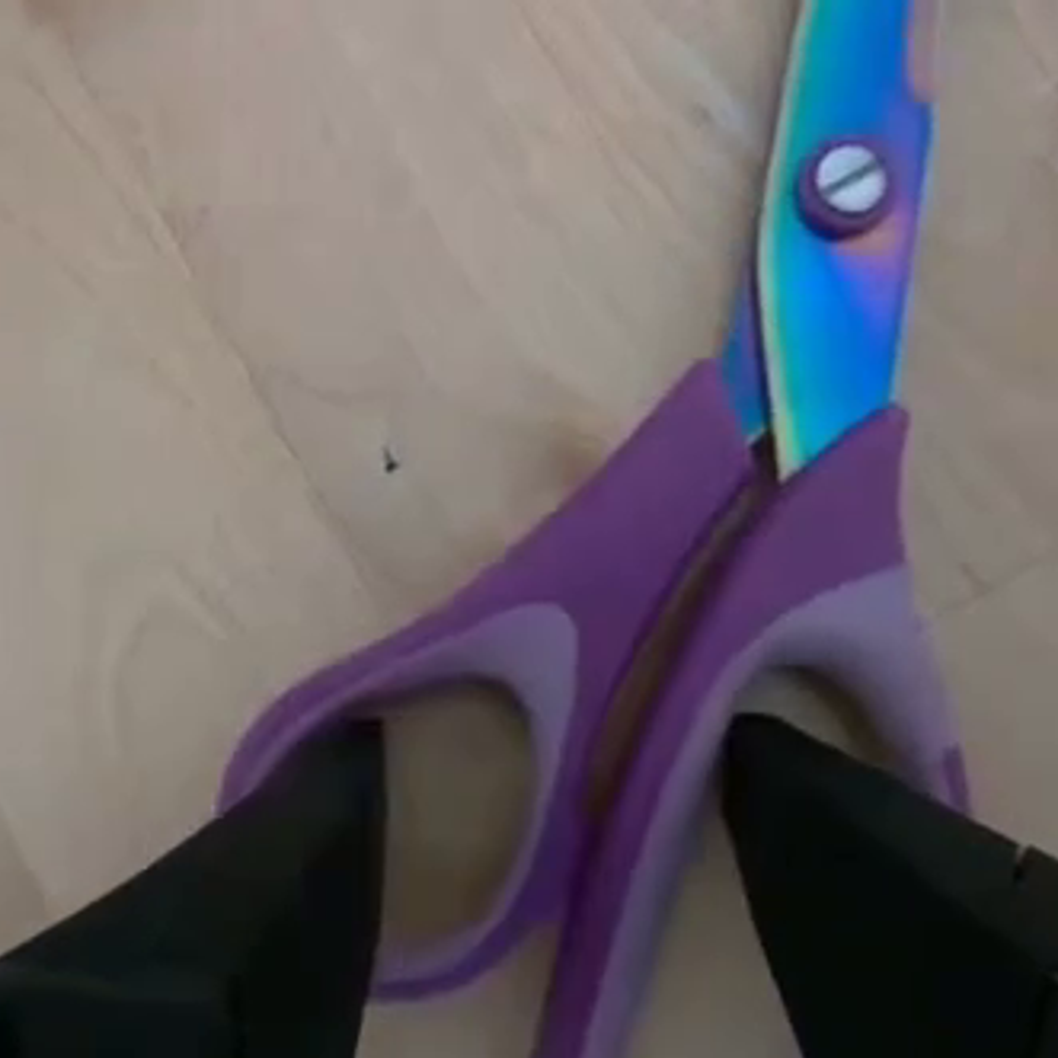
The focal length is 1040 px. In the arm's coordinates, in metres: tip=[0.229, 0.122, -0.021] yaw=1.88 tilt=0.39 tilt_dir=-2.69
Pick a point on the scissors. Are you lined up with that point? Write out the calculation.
Scissors: at (743, 506)
Spot straight below the gripper: (560, 758)
Error right in the picture ≈ 0.018 m
Error up in the picture ≈ 0.026 m
Picture right, in the arm's axes = (cos(yaw), sin(yaw)) = (cos(1.88), sin(1.88)) = (-0.304, 0.953)
Picture up, in the arm's axes = (-sin(yaw), cos(yaw)) = (-0.953, -0.304)
Move = error right × picture right + error up × picture up = 0.018 × (-0.304, 0.953) + 0.026 × (-0.953, -0.304) = (-0.030, 0.009) m
Goal = tip + move = (0.229, 0.122) + (-0.030, 0.009) = (0.199, 0.131) m
Distance to move = √((-0.030)² + 0.009²) = 0.031 m
Lined up (within 0.02 m)? 0.031 ≥ 0.02, so no
